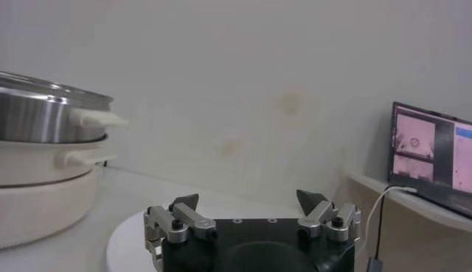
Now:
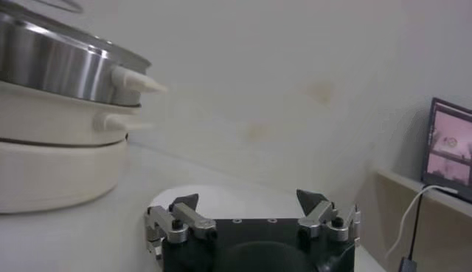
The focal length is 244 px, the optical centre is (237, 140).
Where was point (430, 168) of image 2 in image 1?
[395, 169]
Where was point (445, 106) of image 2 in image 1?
[405, 108]
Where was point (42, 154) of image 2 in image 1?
[9, 194]
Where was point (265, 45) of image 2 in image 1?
[231, 65]
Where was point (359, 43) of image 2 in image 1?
[320, 57]
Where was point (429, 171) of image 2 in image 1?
[395, 171]
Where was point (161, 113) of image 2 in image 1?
[138, 135]
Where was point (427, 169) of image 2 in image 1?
[393, 170]
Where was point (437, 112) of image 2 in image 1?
[398, 115]
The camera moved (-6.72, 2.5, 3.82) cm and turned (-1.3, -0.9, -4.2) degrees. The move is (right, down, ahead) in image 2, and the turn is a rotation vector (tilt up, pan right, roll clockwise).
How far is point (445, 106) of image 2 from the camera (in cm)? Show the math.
Same point in image 1: (405, 108)
Lens distortion: small
Without the rotation = (405, 108) rotated by (1.3, 0.9, 4.2) degrees = (413, 115)
Disparity in x = 413 − 445 = -32 px
Pixels from centre = 413 − 237 = 176 px
Depth = (focal length × move right − pixels from centre × move ahead) ÷ disparity = (244 × (-6.72) − 176 × 3.82) ÷ (-32) = (-1639.68 − 672.32) ÷ (-32) = -2312 ÷ (-32) = 72.2 cm
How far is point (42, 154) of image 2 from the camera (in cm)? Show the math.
Same point in image 1: (9, 194)
Lens distortion: small
Without the rotation = (9, 194) rotated by (1.3, 0.9, 4.2) degrees = (14, 171)
Disparity in x = 14 − 42 = -28 px
Pixels from centre = 14 − 237 = -223 px
Depth = (focal length × move right − pixels from centre × move ahead) ÷ disparity = (244 × (-6.72) − (-223) × 3.82) ÷ (-28) = (-1639.68 − (-851.86)) ÷ (-28) = -787.82 ÷ (-28) = 28.1 cm
